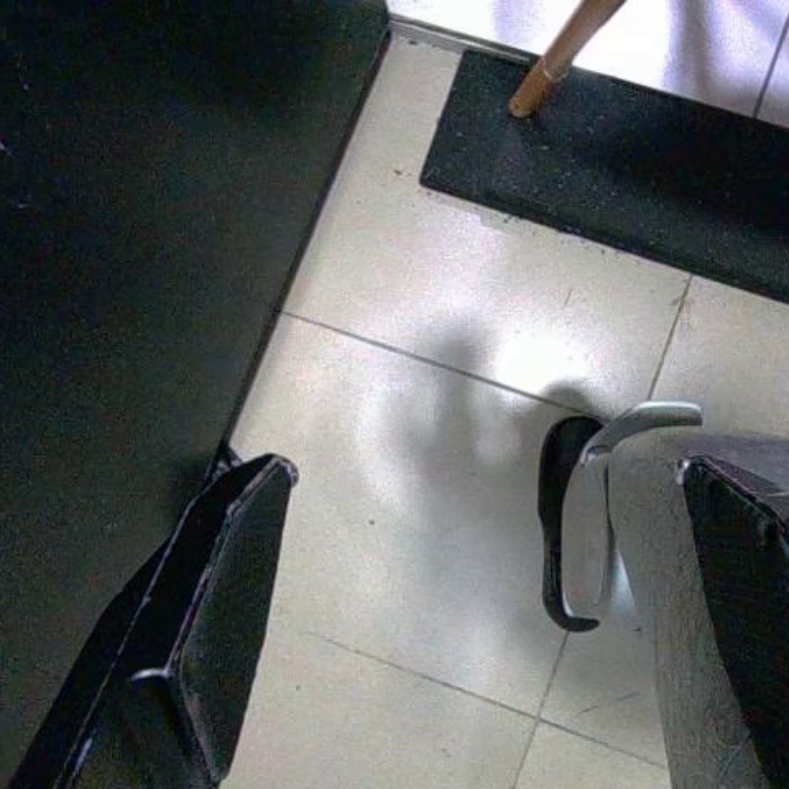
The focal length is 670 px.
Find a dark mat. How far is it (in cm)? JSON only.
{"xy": [702, 183], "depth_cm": 57.8}
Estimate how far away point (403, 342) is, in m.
0.617
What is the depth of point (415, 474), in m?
0.619
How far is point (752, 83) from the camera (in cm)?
56.7
